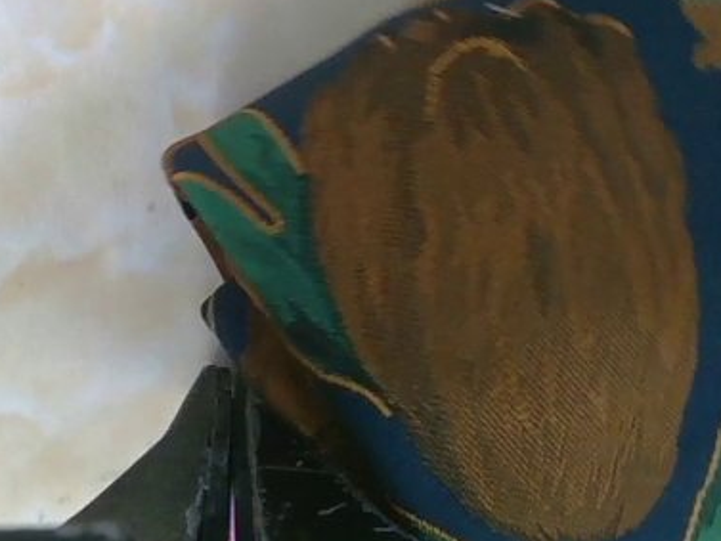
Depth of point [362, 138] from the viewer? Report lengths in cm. 9.1 cm.
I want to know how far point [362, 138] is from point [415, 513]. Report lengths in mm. 40 mm.
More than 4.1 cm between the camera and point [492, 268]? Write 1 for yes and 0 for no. 1
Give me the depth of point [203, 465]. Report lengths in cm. 9.6 cm.
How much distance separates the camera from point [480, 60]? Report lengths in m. 0.095 m.
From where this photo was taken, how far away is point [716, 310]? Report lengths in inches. 3.7 in.
